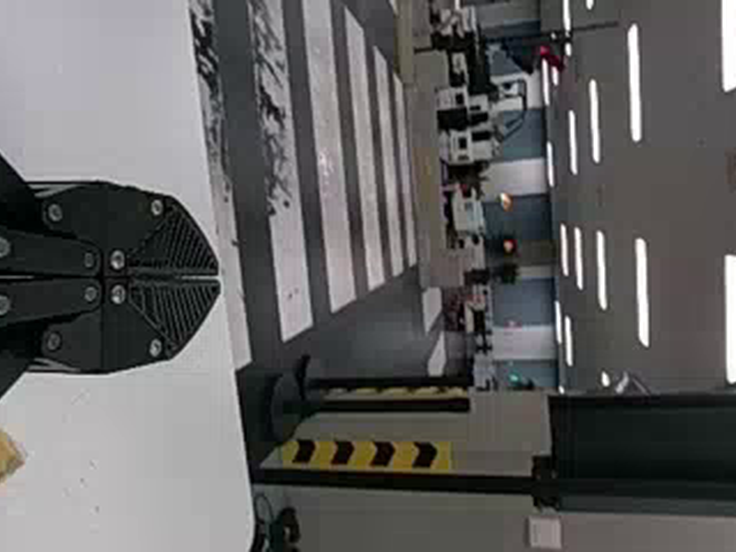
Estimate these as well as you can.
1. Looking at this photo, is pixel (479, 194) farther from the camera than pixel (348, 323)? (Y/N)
Y
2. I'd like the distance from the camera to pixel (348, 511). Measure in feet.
around 7.5 ft
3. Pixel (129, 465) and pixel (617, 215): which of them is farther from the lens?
pixel (617, 215)
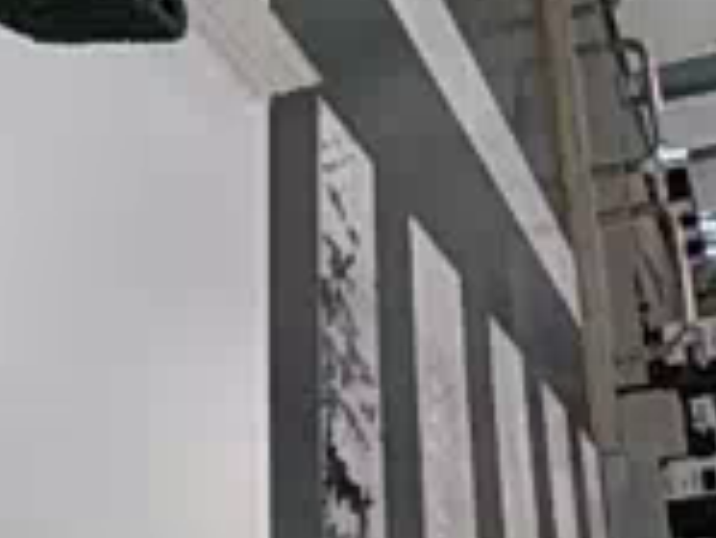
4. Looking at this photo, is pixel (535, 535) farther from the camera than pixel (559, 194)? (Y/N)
N
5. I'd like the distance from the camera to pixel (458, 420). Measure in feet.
around 12.3 ft
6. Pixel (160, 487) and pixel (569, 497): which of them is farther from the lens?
pixel (569, 497)
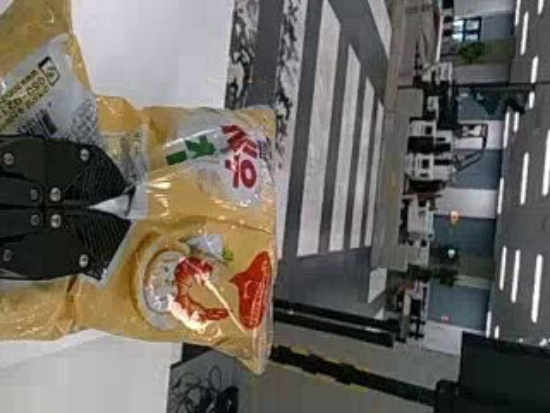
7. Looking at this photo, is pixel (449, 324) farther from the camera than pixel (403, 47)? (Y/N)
Y
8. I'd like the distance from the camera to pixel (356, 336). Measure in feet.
around 6.7 ft
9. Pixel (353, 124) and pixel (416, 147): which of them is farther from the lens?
pixel (416, 147)
